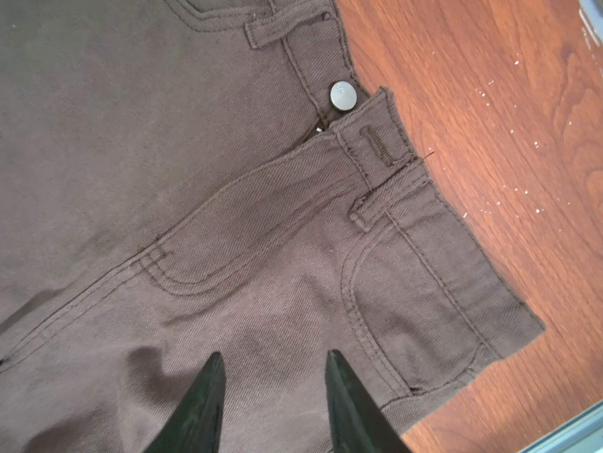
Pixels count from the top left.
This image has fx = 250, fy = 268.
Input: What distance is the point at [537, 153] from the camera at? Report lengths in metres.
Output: approx. 0.181 metres
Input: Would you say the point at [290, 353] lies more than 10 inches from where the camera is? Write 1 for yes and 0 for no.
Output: 0
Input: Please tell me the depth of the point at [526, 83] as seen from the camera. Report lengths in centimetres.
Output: approx. 17.6 centimetres
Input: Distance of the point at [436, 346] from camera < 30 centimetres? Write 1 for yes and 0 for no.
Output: 1
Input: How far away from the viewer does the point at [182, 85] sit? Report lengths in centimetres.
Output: approx. 15.0 centimetres
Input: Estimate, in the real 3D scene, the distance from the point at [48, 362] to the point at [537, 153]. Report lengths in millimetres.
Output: approx. 348 millimetres
